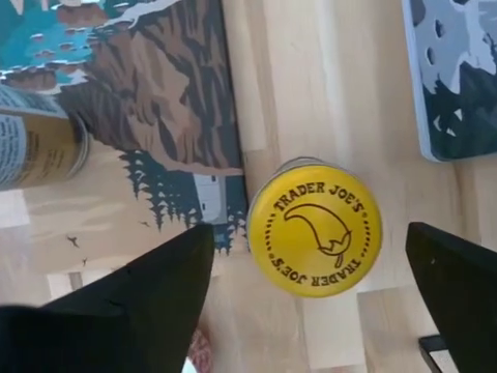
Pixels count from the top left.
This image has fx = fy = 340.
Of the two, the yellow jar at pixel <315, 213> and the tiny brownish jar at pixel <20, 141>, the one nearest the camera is the yellow jar.
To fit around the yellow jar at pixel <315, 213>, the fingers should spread 4.9 centimetres.
